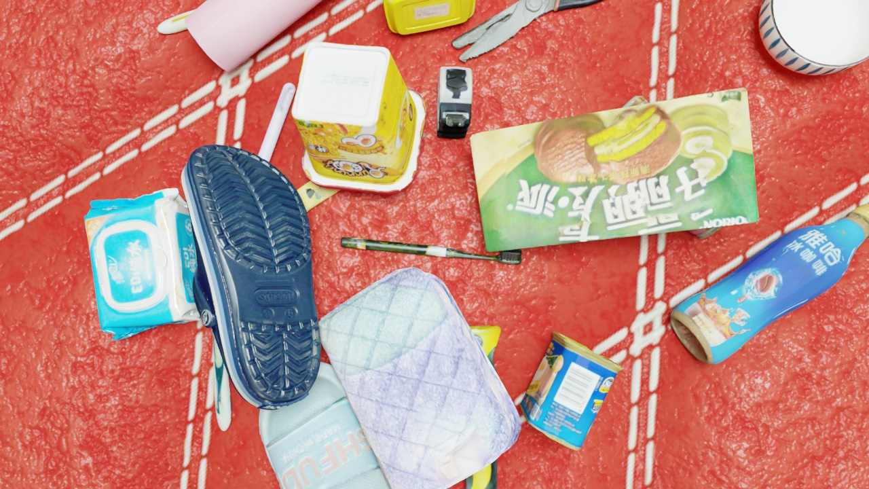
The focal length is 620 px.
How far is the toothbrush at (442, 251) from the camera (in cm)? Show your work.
Opposite edges: (341, 244), (521, 257)
Physical size across the view ≈ 18.4 cm
Apparent size = √((521 − 341)² + (257 − 244)²) = 180 px
Depth = focal length × physical size / apparent size = 620 × 18.4 / 180 = 63.4 cm
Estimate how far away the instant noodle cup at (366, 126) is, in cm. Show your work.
Opposite edges: (357, 45), (357, 190)
Physical size across the view ≈ 13.5 cm
Apparent size = 190 − 45 = 145 px
Depth = focal length × physical size / apparent size = 620 × 13.5 / 145 = 57.7 cm
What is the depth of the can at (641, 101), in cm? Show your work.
Opposite edges: (630, 99), (708, 236)
Physical size across the view ≈ 15.5 cm
Apparent size = √((708 − 630)² + (236 − 99)²) = 158 px
Depth = focal length × physical size / apparent size = 620 × 15.5 / 158 = 60.8 cm
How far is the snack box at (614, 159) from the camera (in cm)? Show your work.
Opposite edges: (478, 194), (752, 154)
Physical size across the view ≈ 25.4 cm
Apparent size = √((752 − 478)² + (194 − 154)²) = 277 px
Depth = focal length × physical size / apparent size = 620 × 25.4 / 277 = 56.9 cm
